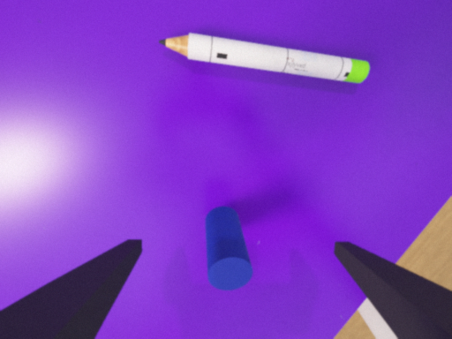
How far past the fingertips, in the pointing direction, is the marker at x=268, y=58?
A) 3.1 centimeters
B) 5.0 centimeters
B
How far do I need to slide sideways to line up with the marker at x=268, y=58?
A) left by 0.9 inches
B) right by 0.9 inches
B
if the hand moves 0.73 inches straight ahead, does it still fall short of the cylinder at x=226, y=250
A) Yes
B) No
A
